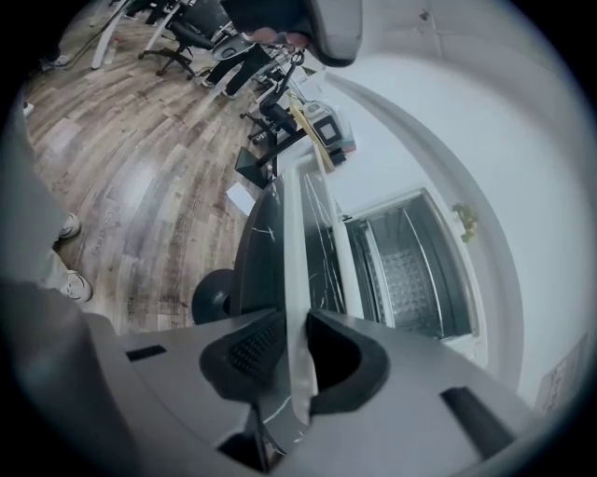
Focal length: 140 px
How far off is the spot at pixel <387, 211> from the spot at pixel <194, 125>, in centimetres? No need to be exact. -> Around 149 centimetres.
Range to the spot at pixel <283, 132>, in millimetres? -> Around 1841 millimetres.
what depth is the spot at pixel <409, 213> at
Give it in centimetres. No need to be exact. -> Around 29 centimetres.
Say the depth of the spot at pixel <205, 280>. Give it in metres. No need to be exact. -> Around 0.66 metres.
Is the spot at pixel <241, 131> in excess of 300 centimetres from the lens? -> No.
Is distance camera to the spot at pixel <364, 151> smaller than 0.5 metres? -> No.
